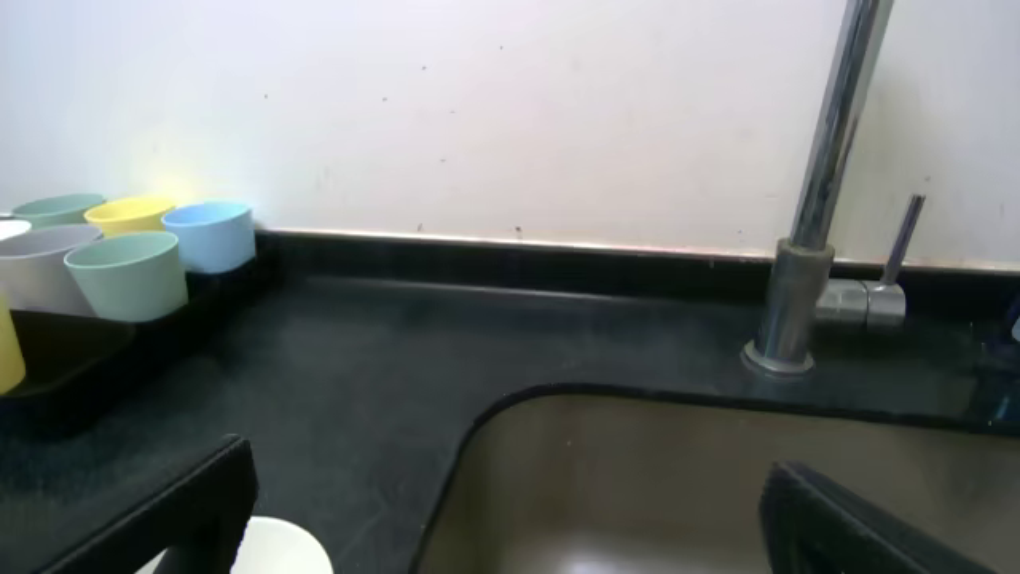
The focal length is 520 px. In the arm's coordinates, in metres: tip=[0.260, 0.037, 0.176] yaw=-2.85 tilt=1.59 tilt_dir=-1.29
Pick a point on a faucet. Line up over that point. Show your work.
Faucet: at (776, 351)
Spot straight below the gripper: below the picture
Gap right in the picture ≈ 0.183 m
Gap up in the picture ≈ 0.241 m
Picture right, in the arm's axes = (cos(yaw), sin(yaw)) = (cos(-2.85), sin(-2.85)) = (-0.958, -0.287)
Picture up, in the arm's axes = (-sin(yaw), cos(yaw)) = (0.287, -0.958)
Move = gap right · picture right + gap up · picture up = 0.183 · (-0.958, -0.287) + 0.241 · (0.287, -0.958) = (-0.106, -0.283) m
Target = tip + move = (0.260, 0.037) + (-0.106, -0.283) = (0.154, -0.246) m
Length of the move = √((-0.106)² + (-0.283)²) = 0.302 m
Already lined up (within 0.02 m)? 0.302 ≥ 0.02, so no
